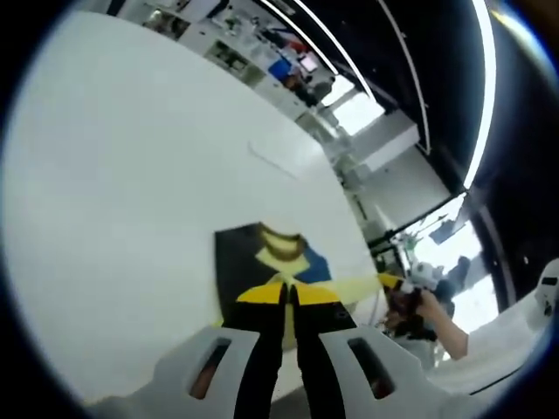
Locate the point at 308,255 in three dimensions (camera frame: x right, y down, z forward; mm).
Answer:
(53, 121, 435)

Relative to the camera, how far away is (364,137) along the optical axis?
418.8 cm

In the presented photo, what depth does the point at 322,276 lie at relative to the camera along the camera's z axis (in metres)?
0.431

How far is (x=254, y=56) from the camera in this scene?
66.41 inches

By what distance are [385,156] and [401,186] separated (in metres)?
1.020

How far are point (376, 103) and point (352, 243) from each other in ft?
20.376

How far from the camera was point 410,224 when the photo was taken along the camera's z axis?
940mm

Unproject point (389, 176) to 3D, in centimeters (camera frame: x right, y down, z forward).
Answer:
(292.7, -80.1, 463.9)

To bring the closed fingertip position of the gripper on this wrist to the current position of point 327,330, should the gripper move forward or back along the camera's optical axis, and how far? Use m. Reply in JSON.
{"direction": "back", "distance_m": 0.061}

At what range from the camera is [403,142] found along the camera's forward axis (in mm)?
3739

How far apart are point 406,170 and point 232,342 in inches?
218.75

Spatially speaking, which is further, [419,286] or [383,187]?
[383,187]

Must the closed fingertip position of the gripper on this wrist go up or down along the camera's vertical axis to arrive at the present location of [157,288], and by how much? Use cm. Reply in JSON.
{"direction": "down", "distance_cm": 4.8}

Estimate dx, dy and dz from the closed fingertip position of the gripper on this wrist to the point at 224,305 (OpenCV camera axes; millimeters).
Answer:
(-82, 86, 90)

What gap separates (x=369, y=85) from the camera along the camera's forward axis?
4.384m

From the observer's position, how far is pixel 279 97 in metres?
2.114

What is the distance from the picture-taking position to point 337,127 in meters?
4.327

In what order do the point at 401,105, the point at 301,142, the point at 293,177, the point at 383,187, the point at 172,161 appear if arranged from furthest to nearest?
the point at 383,187, the point at 401,105, the point at 301,142, the point at 293,177, the point at 172,161

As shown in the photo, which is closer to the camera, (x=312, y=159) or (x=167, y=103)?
(x=167, y=103)

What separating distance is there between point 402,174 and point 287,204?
515.2 centimetres

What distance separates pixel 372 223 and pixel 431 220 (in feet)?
5.970

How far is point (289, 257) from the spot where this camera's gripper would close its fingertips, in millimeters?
259

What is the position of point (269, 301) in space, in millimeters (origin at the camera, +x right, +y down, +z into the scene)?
(-9, 51, 88)

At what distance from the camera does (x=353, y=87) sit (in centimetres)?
574.9

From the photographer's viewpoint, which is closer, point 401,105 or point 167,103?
point 167,103

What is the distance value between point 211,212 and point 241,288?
0.435 feet

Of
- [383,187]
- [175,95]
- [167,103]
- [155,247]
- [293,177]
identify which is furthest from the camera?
[383,187]
